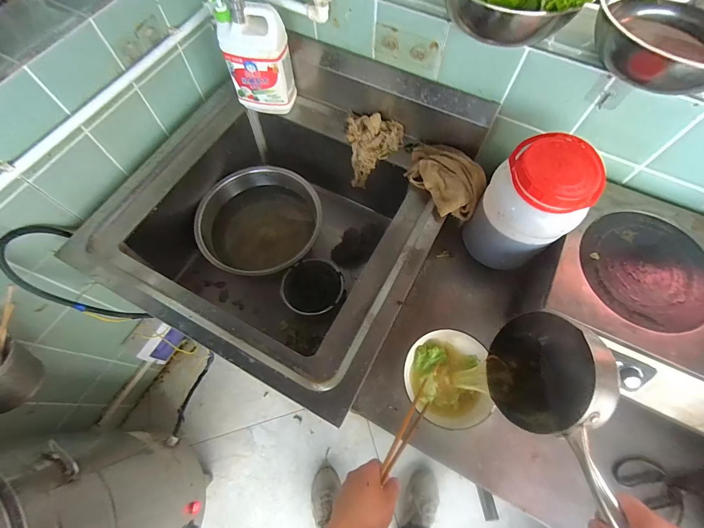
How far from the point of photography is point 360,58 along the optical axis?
764mm

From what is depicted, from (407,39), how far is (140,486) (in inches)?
46.93

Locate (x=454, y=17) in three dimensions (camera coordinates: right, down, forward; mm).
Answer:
(176, -422, 581)

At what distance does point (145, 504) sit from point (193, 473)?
0.23 meters

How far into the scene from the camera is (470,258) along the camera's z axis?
31.28 inches

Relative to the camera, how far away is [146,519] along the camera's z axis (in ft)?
2.78

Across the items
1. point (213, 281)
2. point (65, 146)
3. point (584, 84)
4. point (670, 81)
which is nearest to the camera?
point (670, 81)

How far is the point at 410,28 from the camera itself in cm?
65.5

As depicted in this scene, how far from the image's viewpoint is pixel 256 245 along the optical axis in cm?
97.2

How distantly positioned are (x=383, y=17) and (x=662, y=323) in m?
0.76

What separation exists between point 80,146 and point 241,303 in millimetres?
494

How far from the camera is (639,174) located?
0.68 metres

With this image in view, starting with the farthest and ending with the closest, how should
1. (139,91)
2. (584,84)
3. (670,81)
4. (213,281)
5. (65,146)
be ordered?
1. (213,281)
2. (139,91)
3. (65,146)
4. (584,84)
5. (670,81)

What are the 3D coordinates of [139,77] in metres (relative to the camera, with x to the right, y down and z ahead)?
(-0.460, -0.403, 0.732)

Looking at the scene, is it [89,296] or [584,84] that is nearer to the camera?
[584,84]

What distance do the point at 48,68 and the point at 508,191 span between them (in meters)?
0.83

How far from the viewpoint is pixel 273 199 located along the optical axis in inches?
37.61

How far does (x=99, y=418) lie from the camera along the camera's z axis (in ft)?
3.58

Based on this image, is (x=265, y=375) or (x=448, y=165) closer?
(x=265, y=375)

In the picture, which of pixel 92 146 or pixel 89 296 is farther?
pixel 89 296

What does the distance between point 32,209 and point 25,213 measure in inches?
0.57

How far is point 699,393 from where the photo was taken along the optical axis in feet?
1.91

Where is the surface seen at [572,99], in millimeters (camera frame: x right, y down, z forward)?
(405, -301, 621)
